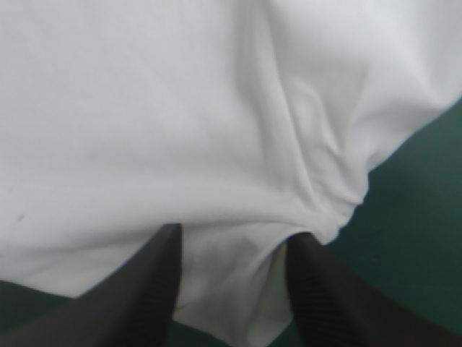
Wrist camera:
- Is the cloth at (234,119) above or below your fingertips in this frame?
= above
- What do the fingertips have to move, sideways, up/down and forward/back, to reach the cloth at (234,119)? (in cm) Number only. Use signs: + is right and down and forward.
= 0, -4, 3
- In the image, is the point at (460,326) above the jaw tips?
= no
